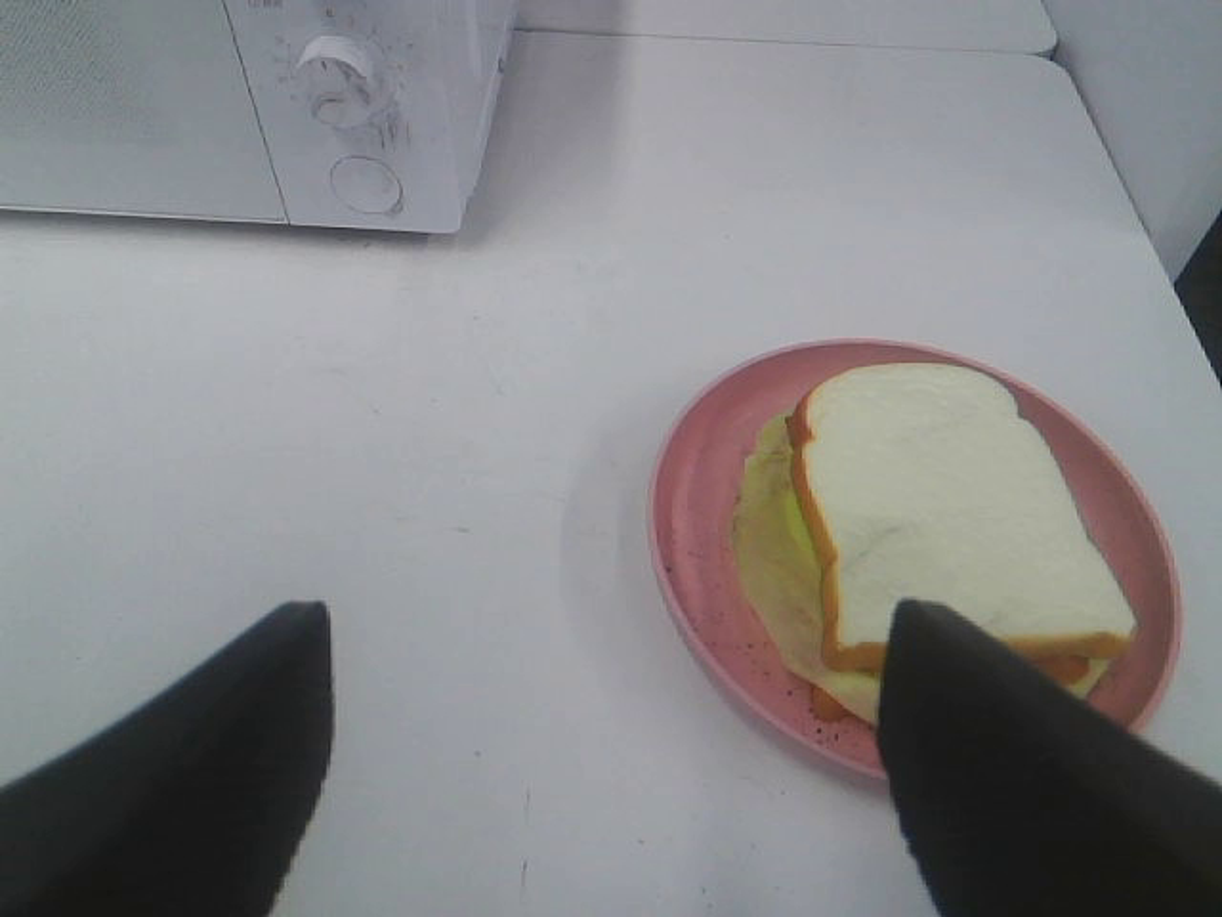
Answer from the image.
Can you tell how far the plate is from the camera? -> 0.419 m.
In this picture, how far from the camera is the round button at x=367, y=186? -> 0.494 m.
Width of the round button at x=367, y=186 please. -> 0.036 m.
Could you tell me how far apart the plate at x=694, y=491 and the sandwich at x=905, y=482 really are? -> 0.090 m.
